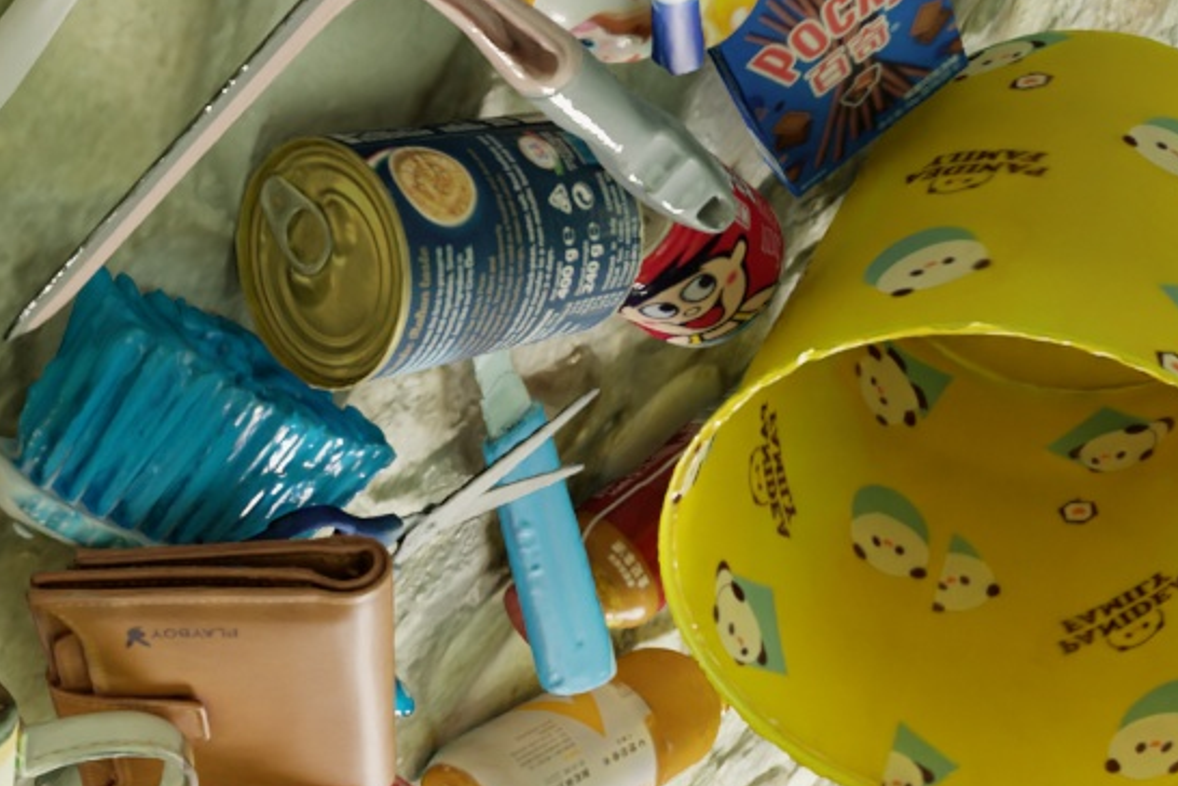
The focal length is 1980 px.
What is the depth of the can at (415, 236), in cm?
62.2
